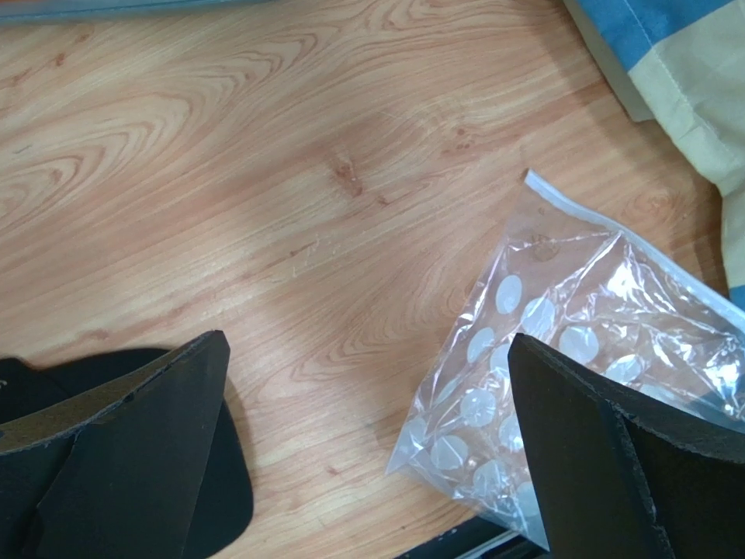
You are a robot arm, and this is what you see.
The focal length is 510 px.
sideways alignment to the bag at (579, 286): right: 16.4 centimetres
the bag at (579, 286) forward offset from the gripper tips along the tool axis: 17.4 centimetres
